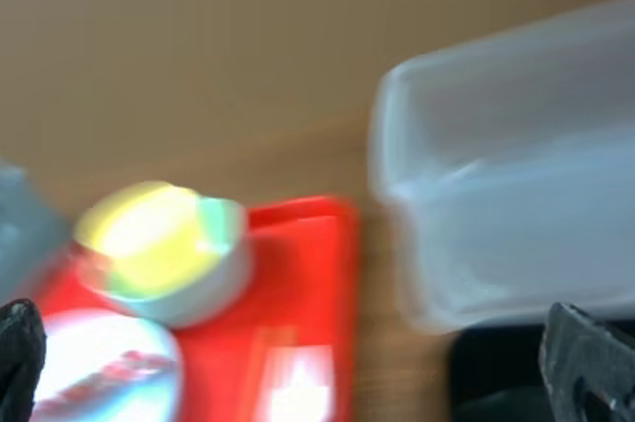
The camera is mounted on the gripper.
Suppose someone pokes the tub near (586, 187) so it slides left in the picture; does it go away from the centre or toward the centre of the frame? toward the centre
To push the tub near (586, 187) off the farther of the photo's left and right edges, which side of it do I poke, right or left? right
